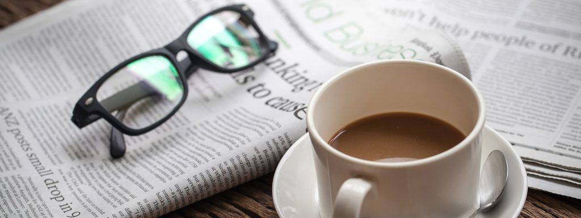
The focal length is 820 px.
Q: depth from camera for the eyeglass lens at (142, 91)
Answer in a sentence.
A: In this image, the depth of the eyeglass lens at (142, 91) is roughly 50 cm.
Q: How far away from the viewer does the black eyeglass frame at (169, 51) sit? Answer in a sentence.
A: From the look of it, the black eyeglass frame at (169, 51) is 50 cm from the camera.
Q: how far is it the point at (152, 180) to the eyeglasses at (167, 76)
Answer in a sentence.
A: Taking depth into account, the point at (152, 180) and the eyeglasses at (167, 76) are 9 cm apart.
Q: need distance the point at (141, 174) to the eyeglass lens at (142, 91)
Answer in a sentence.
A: The estimated distance from the eyeglass lens at (142, 91) to the point at (141, 174) is 8 cm.
